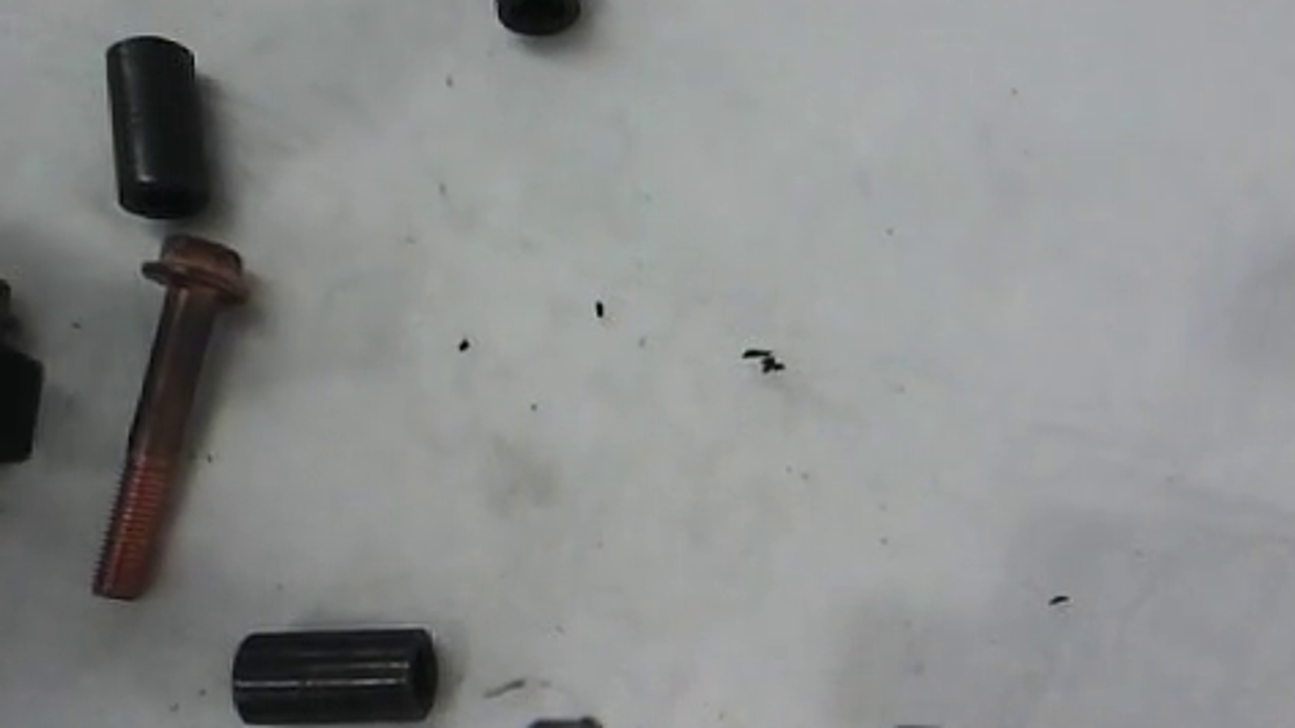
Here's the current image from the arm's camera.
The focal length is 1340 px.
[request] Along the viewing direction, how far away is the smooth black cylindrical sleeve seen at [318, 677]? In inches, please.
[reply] 10 inches.
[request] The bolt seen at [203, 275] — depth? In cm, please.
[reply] I'd say 28 centimetres.
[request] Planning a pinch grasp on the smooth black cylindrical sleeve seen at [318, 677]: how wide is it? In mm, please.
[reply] Around 18 millimetres across.
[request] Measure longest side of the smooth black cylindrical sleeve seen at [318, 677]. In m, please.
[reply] Maybe 0.04 metres.
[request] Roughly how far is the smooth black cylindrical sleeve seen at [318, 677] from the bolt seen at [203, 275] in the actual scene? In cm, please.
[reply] My estimate is 9 centimetres.
